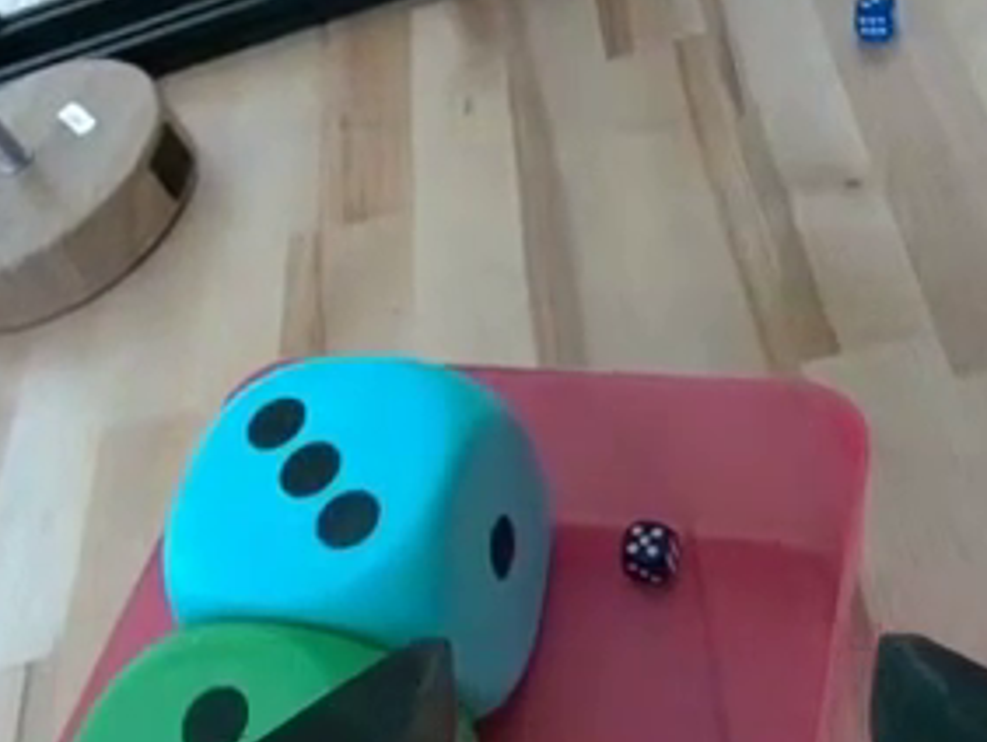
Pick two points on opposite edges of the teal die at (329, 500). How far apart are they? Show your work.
Real size ~ 9.9 cm
Edge pixels: (195, 458), (542, 567)
Size in the image = sqrt((542 - 195)**2 + (567 - 458)**2) = 364 px
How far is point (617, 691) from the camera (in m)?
0.320
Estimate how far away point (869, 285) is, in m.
0.377
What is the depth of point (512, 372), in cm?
37.8
